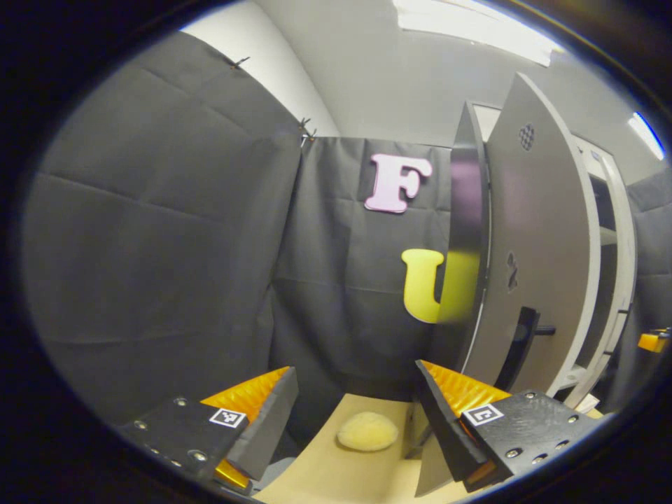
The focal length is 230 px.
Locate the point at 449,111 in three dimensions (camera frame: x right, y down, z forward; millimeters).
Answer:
(1136, -1670, 1657)

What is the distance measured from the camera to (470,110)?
1.138 ft

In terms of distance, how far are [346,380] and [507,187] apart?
88.8cm

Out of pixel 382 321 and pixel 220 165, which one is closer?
pixel 220 165

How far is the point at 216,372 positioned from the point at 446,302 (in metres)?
0.729

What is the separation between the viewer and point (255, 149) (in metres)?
0.704

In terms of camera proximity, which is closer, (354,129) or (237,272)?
(237,272)

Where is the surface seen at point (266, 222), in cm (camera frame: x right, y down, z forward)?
(-26.2, -12.6, 80.2)

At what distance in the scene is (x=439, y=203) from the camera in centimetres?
86.3

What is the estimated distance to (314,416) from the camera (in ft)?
2.409

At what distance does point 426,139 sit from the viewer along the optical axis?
228.6 centimetres

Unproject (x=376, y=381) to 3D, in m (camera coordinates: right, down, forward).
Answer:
(0.149, 0.580, 0.732)

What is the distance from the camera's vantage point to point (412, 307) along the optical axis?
76.3cm

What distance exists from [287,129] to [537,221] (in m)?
1.032

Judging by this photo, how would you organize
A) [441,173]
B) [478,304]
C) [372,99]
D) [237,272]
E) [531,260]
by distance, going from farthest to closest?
[372,99] > [441,173] > [237,272] > [478,304] > [531,260]

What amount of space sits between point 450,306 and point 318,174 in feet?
2.662

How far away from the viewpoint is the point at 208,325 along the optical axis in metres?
0.547

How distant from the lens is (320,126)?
192.2 cm

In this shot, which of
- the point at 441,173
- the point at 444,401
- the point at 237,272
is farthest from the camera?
the point at 441,173

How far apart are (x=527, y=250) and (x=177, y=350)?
2.499ft

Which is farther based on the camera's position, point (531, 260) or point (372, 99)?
point (372, 99)

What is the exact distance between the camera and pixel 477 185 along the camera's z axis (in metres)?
0.346

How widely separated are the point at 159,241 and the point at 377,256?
28.60 inches
